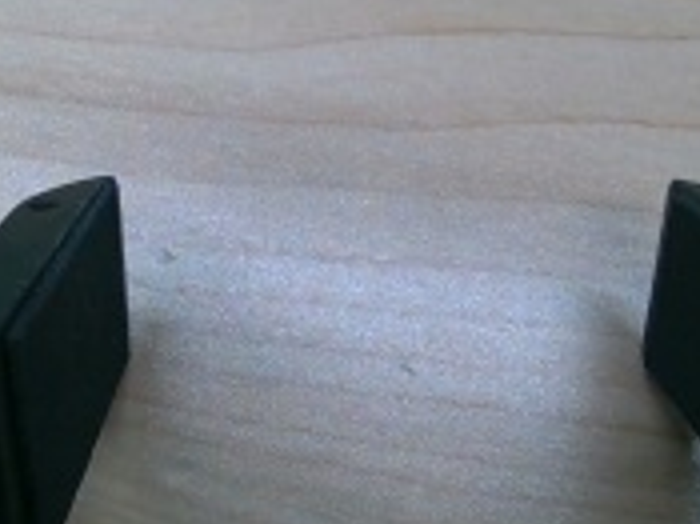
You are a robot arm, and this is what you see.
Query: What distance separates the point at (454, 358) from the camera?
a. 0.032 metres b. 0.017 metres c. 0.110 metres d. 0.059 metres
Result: c
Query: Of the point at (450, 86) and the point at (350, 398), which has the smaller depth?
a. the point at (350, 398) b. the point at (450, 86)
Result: a
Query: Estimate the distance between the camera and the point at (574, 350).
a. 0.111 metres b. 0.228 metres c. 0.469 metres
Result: a
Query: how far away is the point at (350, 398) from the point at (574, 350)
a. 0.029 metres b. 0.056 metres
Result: a
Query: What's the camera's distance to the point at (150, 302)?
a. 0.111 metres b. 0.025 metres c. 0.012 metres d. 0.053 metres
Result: a
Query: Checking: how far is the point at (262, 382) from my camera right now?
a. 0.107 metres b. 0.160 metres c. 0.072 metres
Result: a
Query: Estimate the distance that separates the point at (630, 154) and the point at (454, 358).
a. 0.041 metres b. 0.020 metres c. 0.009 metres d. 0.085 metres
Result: a
